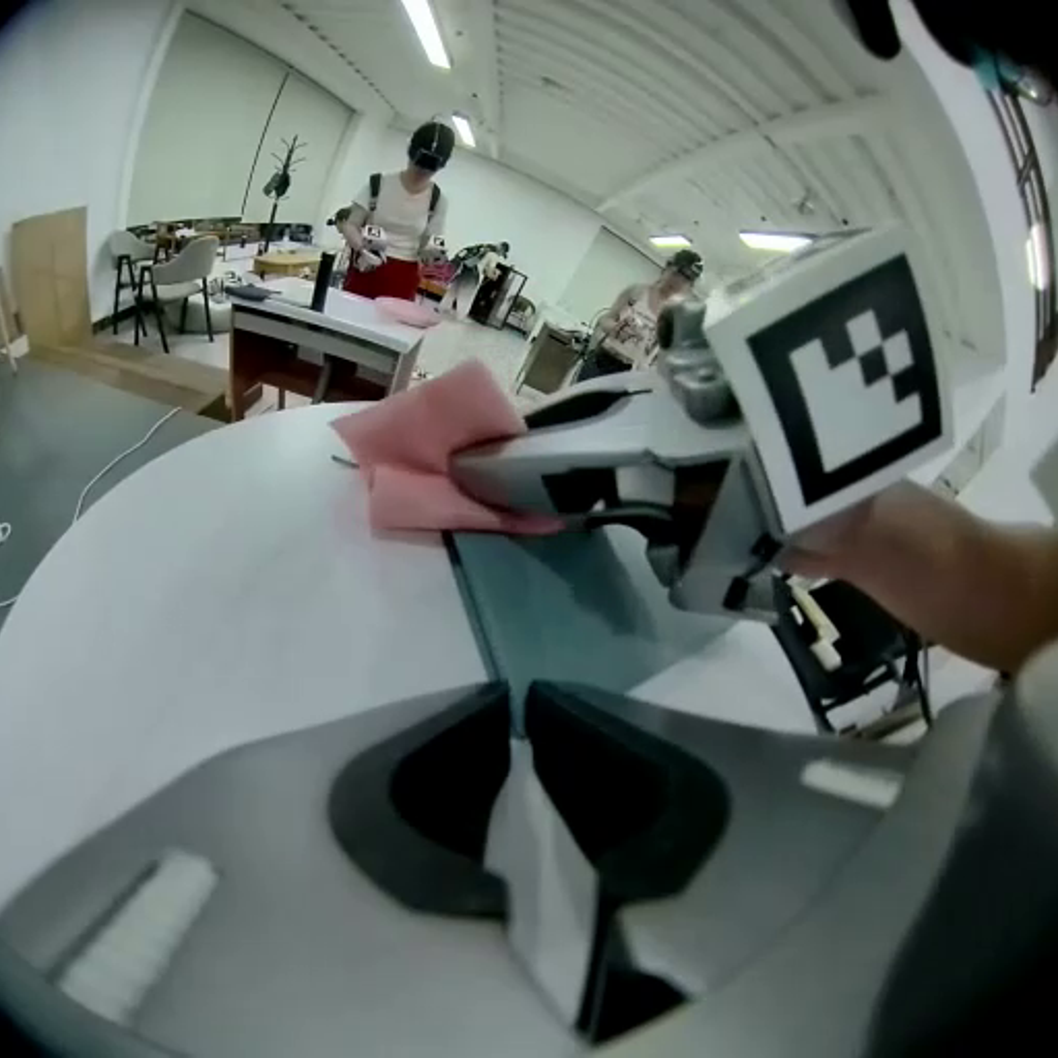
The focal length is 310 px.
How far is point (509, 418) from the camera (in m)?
0.138
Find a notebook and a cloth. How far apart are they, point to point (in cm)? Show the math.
Notebook: pixel (561, 602), depth ≈ 14.3 cm
Cloth: pixel (428, 445), depth ≈ 14.8 cm
Difference in the image plane ≈ 9.9 cm
Depth difference = 14.8 − 14.3 = 0.5 cm
Distance = √(difference in the image plane² + depth difference²) = √(9.9² + 0.5²) = 9.9 cm
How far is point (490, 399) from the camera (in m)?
0.134
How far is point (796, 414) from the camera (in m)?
0.063
